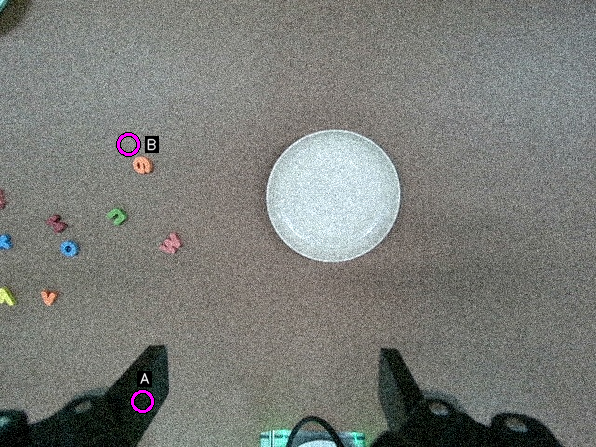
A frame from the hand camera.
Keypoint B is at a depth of 54.2 cm.
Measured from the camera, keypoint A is 12.6 cm away.
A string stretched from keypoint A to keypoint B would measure 49.9 cm.
